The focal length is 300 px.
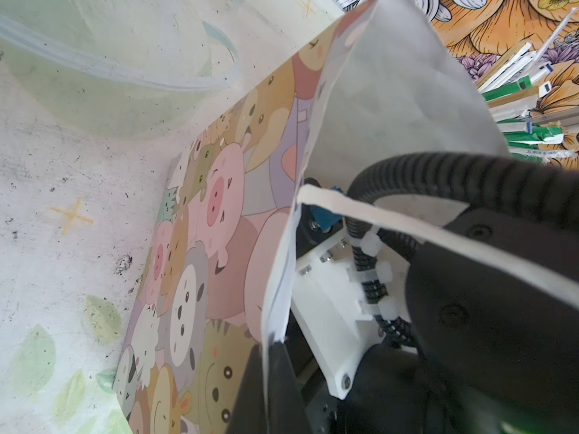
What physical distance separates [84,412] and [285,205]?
26.3 cm

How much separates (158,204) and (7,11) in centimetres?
18.6

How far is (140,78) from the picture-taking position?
10.81 inches

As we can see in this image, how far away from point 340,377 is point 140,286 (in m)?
0.197

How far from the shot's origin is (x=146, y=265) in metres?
0.266

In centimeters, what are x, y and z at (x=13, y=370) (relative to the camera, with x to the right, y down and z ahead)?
(-20.3, 10.6, 21.3)

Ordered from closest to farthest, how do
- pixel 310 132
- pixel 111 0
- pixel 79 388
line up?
pixel 310 132 → pixel 79 388 → pixel 111 0

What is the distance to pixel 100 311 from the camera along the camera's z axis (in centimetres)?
24.8

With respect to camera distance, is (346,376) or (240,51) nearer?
(346,376)

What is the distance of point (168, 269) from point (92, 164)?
0.124 meters

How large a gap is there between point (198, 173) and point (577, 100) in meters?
0.850

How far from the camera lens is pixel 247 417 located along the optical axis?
0.225 feet

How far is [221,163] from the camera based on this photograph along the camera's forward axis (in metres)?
0.164

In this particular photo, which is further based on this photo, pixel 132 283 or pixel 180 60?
pixel 180 60

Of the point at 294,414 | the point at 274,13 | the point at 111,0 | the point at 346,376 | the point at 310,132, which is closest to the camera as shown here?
the point at 294,414

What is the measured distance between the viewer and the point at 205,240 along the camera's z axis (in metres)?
0.157

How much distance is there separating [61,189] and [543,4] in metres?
0.712

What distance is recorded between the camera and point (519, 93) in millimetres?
376

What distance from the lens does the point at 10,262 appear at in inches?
8.33

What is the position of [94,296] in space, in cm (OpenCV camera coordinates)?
(-16.6, 6.3, 24.6)

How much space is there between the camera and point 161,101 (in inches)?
11.26

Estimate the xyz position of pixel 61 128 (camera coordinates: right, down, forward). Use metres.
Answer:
(-0.192, -0.070, 0.233)

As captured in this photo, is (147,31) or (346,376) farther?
(147,31)
